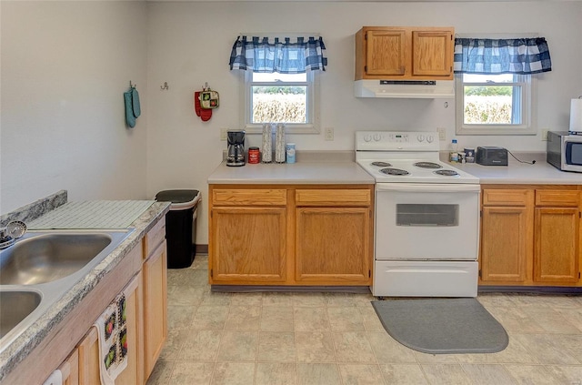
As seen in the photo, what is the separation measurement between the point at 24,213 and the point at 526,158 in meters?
3.81

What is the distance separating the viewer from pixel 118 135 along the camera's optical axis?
3.25 meters

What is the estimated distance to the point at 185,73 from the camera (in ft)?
12.6

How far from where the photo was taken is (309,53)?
12.3ft

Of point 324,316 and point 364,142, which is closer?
point 324,316

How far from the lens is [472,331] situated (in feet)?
8.80

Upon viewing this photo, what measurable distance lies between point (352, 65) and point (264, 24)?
0.84 metres

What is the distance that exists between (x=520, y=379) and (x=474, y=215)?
3.89 feet

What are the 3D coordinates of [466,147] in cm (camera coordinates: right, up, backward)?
(156, 40, -392)

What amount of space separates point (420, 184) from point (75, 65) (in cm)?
229

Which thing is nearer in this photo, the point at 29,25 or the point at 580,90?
the point at 29,25

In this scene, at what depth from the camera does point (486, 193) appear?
10.2 ft

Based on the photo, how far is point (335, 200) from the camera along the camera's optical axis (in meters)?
3.10

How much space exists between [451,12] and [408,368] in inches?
117

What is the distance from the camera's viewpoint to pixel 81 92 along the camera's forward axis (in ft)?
8.53

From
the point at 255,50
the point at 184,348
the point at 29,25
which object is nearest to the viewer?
the point at 29,25

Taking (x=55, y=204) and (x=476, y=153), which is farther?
(x=476, y=153)

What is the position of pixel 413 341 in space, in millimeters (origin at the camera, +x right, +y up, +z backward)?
(711, -867, -2559)

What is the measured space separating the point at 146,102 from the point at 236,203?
57.2 inches

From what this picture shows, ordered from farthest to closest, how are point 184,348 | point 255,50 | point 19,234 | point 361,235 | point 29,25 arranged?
point 255,50 > point 361,235 > point 184,348 > point 29,25 > point 19,234

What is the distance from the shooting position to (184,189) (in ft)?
13.1

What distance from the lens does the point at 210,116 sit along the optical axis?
388 cm

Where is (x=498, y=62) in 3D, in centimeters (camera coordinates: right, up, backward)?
(180, 113, -381)
